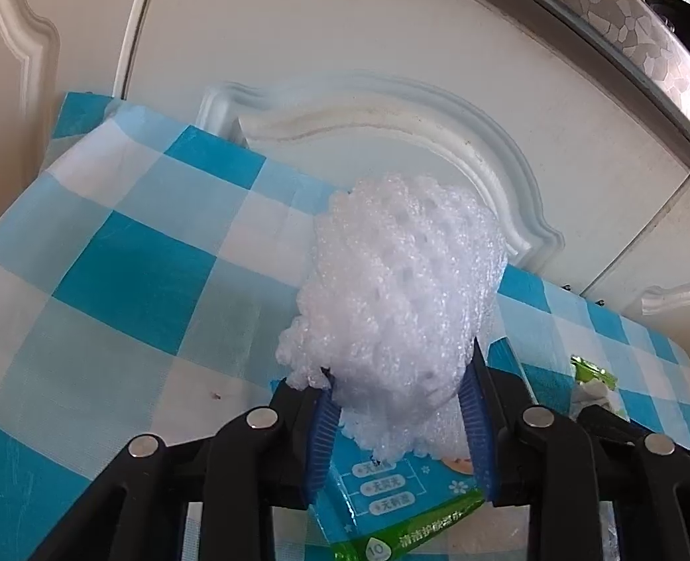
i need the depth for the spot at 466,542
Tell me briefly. Looks like 13.1 centimetres.
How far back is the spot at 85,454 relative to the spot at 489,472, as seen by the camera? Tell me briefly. About 2.8 centimetres.
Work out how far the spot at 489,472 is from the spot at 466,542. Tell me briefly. 9.2 centimetres or so.
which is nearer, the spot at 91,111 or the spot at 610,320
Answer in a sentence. It's the spot at 91,111.
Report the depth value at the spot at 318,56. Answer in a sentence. Its depth is about 20.4 centimetres.
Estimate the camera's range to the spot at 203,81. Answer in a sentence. Its depth is about 21.5 centimetres.
